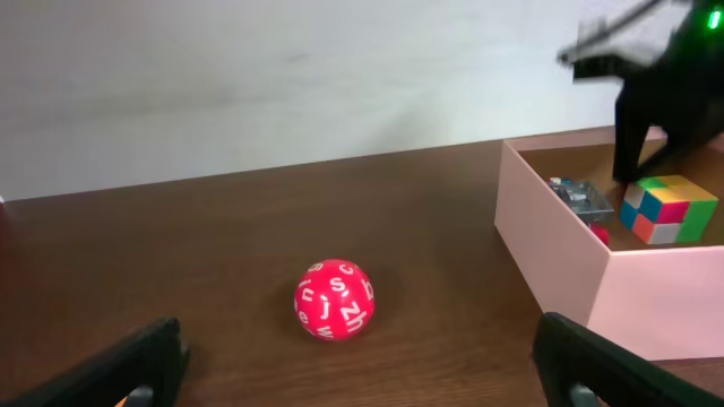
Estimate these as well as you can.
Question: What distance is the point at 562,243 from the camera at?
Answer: 265 millimetres.

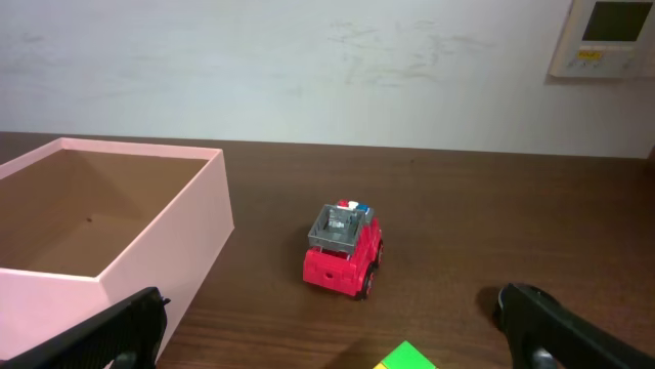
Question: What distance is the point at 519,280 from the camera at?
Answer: 338 millimetres.

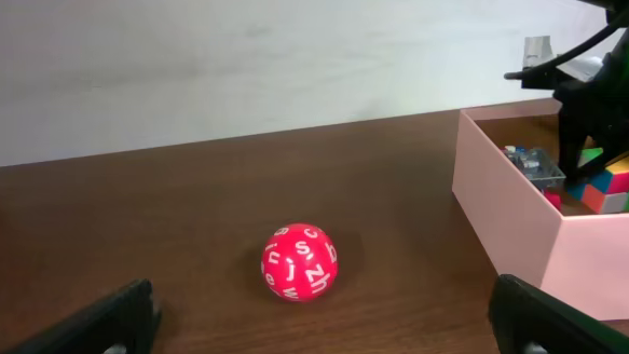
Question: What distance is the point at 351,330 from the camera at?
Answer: 276 millimetres.

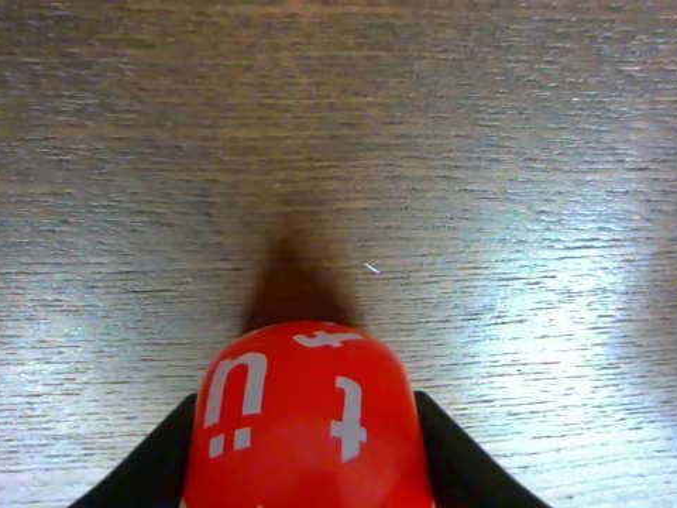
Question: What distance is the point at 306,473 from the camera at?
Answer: 67 millimetres.

